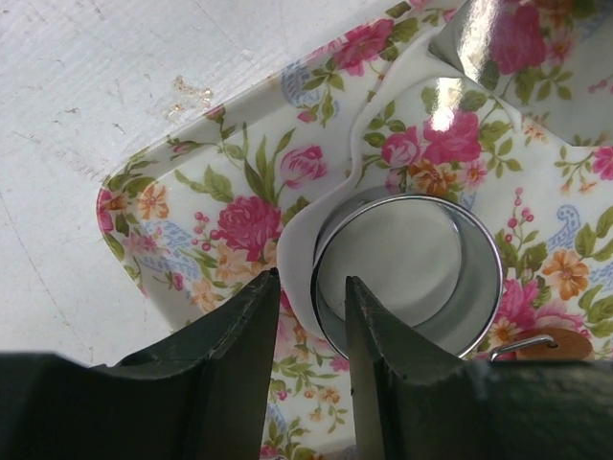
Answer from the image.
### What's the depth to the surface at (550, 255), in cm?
18

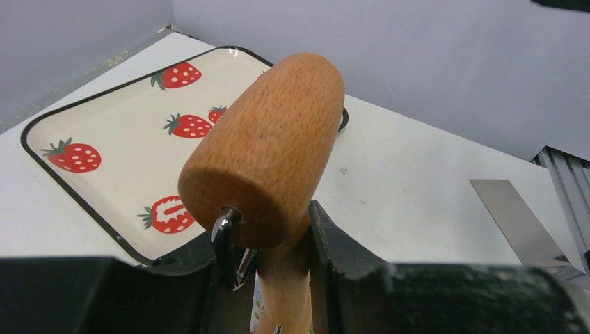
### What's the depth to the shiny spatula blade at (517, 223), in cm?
40

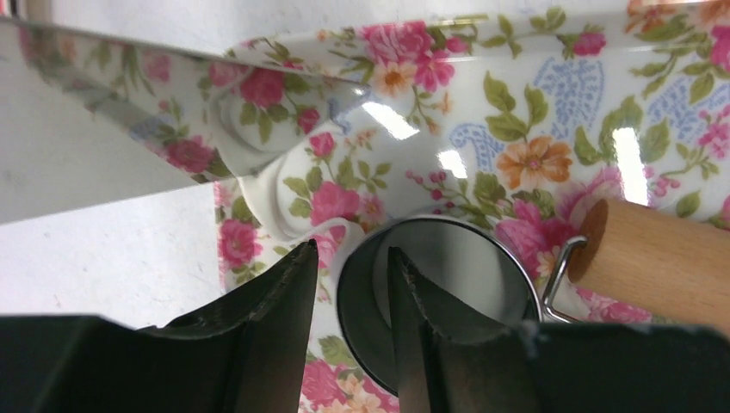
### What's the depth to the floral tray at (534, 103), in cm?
14

